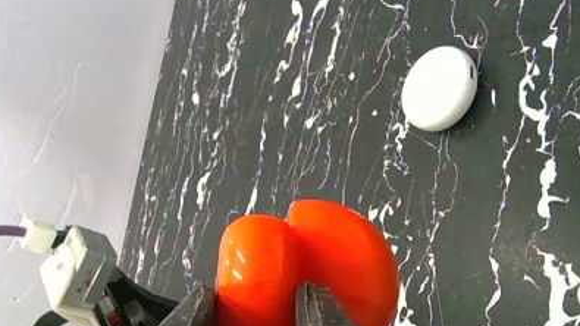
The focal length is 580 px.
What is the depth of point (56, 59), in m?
0.815
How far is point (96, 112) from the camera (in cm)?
84.8
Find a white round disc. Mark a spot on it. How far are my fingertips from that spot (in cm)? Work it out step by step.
Where the fingertips would meet: at (258, 295), depth ≈ 14.9 cm
White round disc: at (441, 84), depth ≈ 32.8 cm
Ahead = object depth − fingertip depth = 32.8 − 14.9 = 17.9 cm
Right of the fingertips ≈ 9.4 cm
Down from the fingertips ≈ -10.0 cm
Total distance = √(ahead² + right² + down²) = √(17.9² + 9.4² + (-10.0)²) = 22.6 cm
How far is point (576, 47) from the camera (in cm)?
27.8
